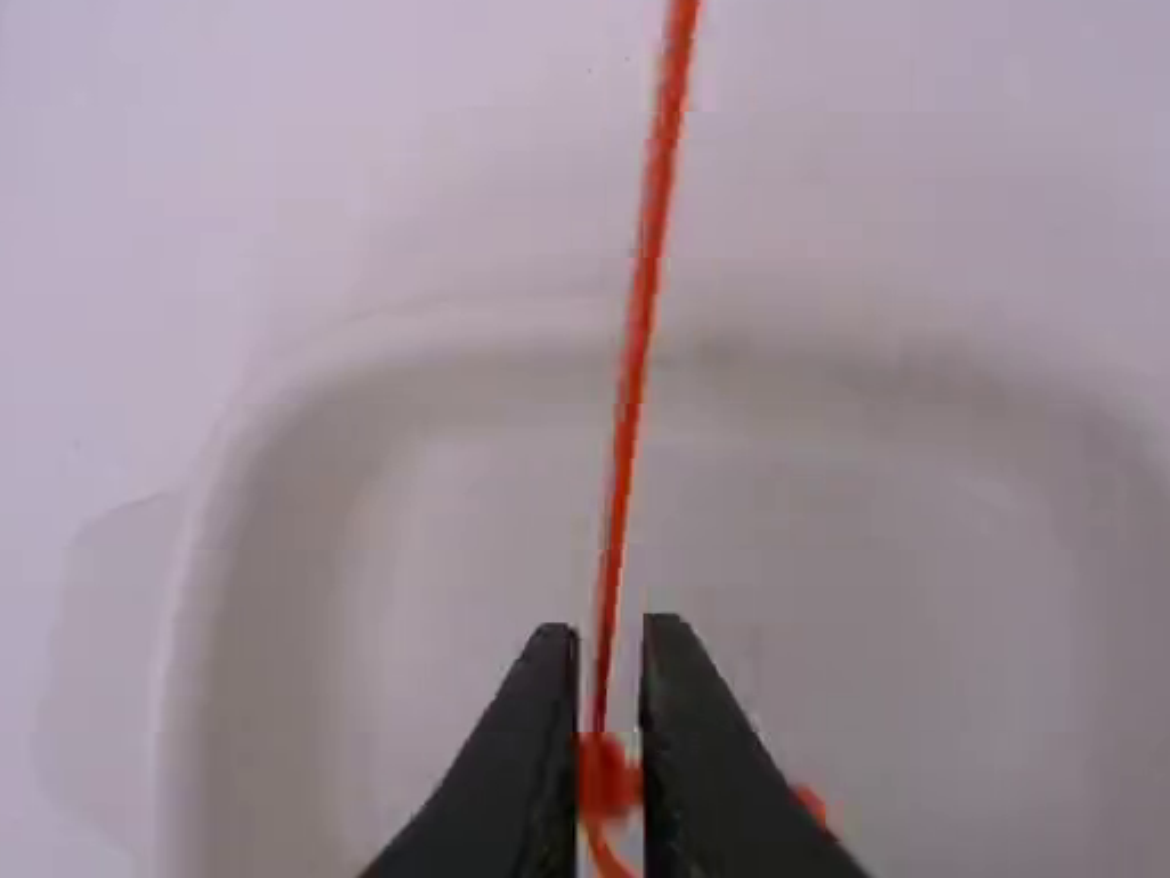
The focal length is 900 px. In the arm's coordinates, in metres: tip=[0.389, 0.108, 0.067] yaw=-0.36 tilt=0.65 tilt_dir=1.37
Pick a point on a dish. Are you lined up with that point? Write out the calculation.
Dish: at (949, 537)
Where the gripper would land, going straight down: (672, 592)
Error right in the image ≈ 0.058 m
Error up in the image ≈ 0.011 m
Image right, in the arm's axes = (cos(yaw), sin(yaw)) = (cos(-0.36), sin(-0.36)) = (0.936, -0.352)
Image up, in the arm's axes = (-sin(yaw), cos(yaw)) = (0.352, 0.936)
Move = error right * image right + error up * image up = 0.058 * (0.936, -0.352) + 0.011 * (0.352, 0.936) = (0.058, -0.010) m
Target = tip + move = (0.389, 0.108) + (0.058, -0.010) = (0.447, 0.098) m
Distance to move = sqrt(0.058^2 + (-0.010)^2) = 0.059 m
Lined up (within 0.02 m)? 0.059 >= 0.02, so no
